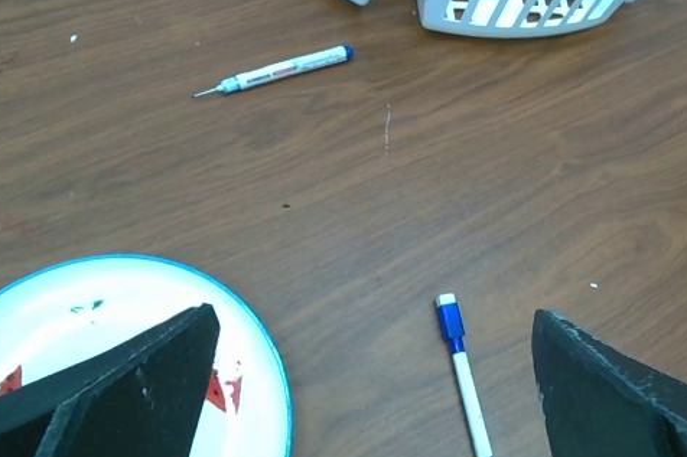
* **the white pen at (341, 52) lateral displacement from the gripper axis:** left by 3.8 cm
* **fingertip-to-sharply focused white-barrelled marker pen at (446, 304) distance:** 23.3 cm
* **the watermelon-patterned plate at (68, 312) left or right of hand:** left
* **tool tip to the white pen at (341, 52) along axis:** 31.6 cm
